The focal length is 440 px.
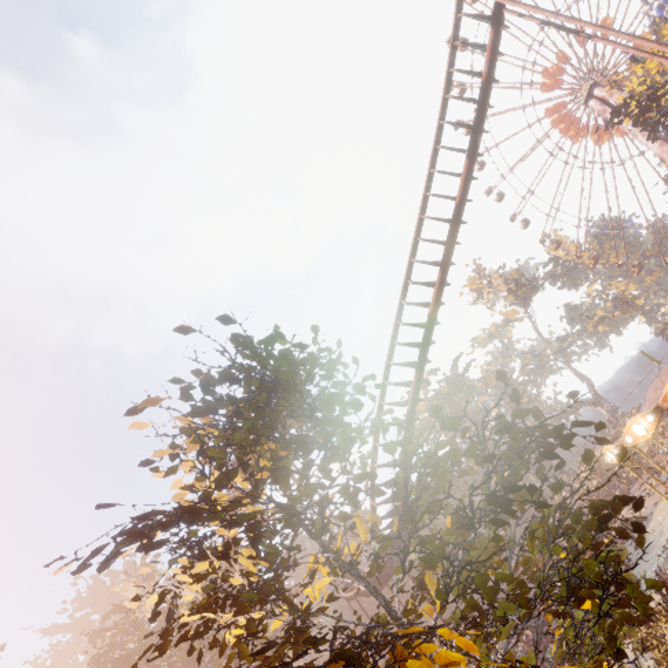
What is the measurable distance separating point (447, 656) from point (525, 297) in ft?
234

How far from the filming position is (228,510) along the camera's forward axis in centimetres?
438

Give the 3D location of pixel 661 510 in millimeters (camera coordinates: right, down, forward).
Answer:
(21669, 11508, 28478)

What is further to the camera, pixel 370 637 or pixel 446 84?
pixel 446 84

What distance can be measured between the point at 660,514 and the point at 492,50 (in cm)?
3019

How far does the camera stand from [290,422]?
589cm

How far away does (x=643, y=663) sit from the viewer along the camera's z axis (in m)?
15.3

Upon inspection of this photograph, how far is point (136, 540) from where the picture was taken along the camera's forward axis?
14.6 feet

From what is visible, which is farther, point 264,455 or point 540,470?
point 540,470

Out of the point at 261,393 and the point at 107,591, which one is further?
the point at 107,591

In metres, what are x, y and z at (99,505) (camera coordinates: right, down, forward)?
(-2.14, 1.55, 4.44)

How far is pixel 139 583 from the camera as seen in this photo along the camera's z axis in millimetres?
39910

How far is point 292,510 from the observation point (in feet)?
18.4

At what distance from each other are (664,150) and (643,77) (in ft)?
57.0

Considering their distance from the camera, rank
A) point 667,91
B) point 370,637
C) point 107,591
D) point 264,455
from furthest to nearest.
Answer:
point 107,591 → point 667,91 → point 370,637 → point 264,455

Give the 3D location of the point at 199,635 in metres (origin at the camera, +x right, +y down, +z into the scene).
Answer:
(-1.28, 2.93, 4.75)

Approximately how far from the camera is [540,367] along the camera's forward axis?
58488 mm

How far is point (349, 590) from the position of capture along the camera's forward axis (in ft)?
111

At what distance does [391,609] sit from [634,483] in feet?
182

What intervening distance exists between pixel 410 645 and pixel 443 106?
16.5m

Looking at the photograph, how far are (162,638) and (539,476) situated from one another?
179 inches

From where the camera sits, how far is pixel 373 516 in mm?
7241

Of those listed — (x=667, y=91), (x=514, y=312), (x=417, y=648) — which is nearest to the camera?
(x=417, y=648)
